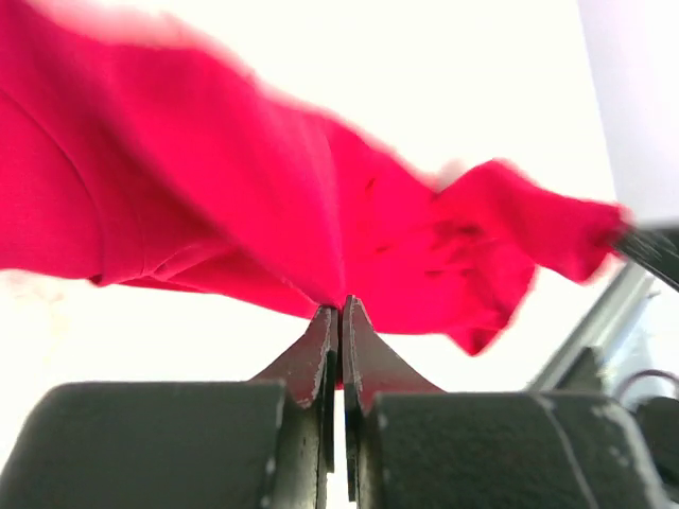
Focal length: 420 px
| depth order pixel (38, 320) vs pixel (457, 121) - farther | pixel (457, 121) |
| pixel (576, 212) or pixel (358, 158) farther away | pixel (358, 158) |
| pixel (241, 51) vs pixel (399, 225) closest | pixel (241, 51) |
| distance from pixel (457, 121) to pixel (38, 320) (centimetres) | 36.7 |
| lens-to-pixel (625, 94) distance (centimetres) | 52.9 |
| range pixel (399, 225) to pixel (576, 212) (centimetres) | 13.6 |
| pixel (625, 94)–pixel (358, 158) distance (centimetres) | 42.6 |
